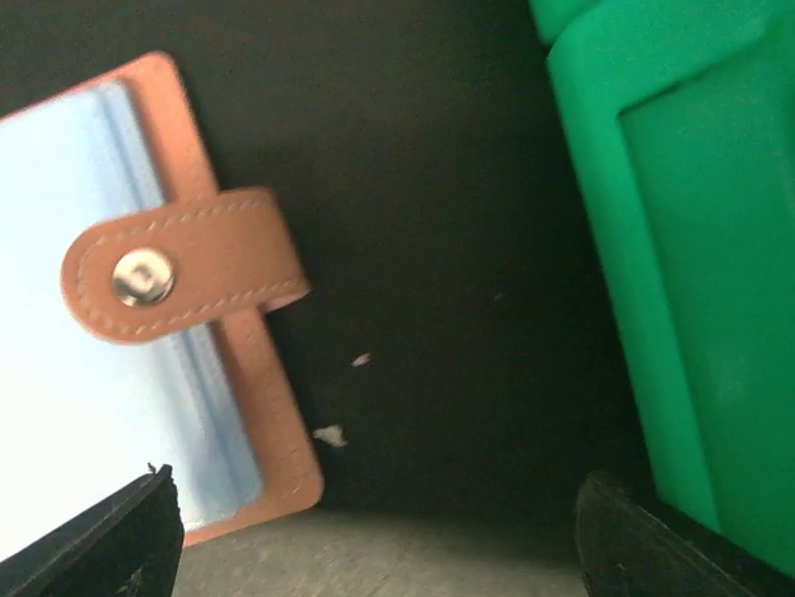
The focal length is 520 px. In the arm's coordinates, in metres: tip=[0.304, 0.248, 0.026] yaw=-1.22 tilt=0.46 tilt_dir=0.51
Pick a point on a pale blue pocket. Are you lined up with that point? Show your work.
Pale blue pocket: at (65, 386)
Where the gripper would land: (385, 474)
Offset right in the image ≈ -0.068 m
Offset up in the image ≈ 0.020 m
Image right, in the arm's axes = (cos(yaw), sin(yaw)) = (cos(-1.22), sin(-1.22)) = (0.344, -0.939)
Image up, in the arm's axes = (-sin(yaw), cos(yaw)) = (0.939, 0.344)
Move = offset right * image right + offset up * image up = -0.068 * (0.344, -0.939) + 0.020 * (0.939, 0.344) = (-0.005, 0.071) m
New position = tip + move = (0.304, 0.248) + (-0.005, 0.071) = (0.299, 0.319) m
Distance to move = sqrt((-0.005)^2 + 0.071^2) = 0.071 m
Lined up (within 0.02 m)? 0.071 >= 0.02, so no
